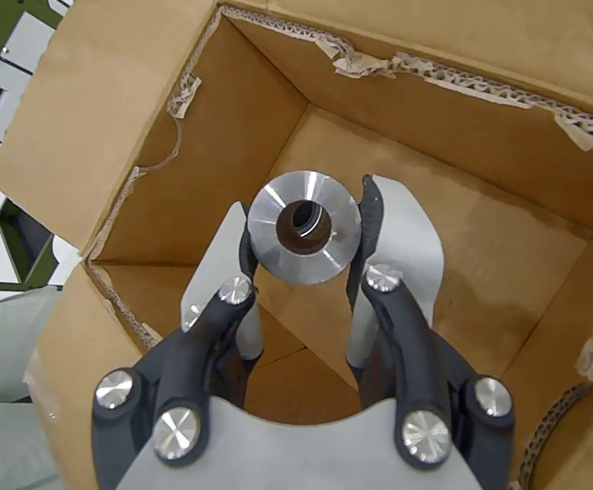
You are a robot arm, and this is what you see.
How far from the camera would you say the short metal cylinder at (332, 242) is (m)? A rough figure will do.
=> 0.10 m
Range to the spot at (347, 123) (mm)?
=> 331 mm
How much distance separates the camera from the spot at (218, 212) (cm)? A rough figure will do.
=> 35 cm
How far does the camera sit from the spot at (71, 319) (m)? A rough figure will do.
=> 0.26 m
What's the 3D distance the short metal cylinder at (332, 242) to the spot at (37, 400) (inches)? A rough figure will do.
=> 12 in
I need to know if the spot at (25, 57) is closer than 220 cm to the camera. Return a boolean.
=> True
